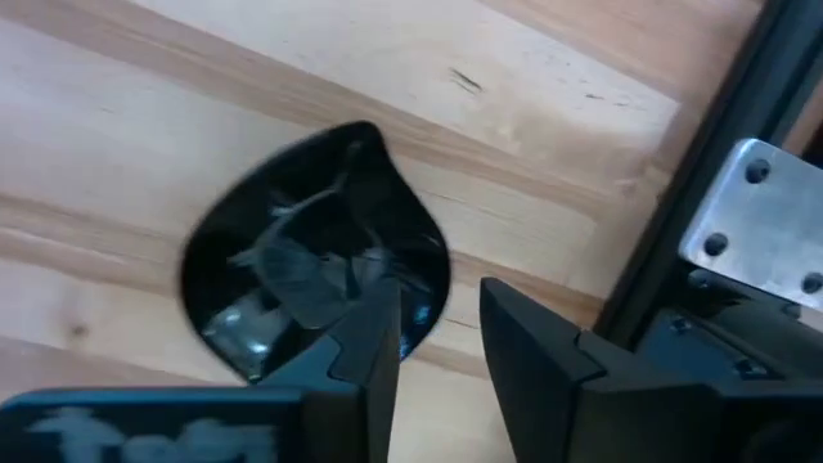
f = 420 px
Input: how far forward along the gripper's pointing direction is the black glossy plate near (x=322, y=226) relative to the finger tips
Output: The black glossy plate near (x=322, y=226) is 4.9 cm ahead.
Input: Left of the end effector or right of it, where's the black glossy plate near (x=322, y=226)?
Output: For the black glossy plate near (x=322, y=226), it's left.
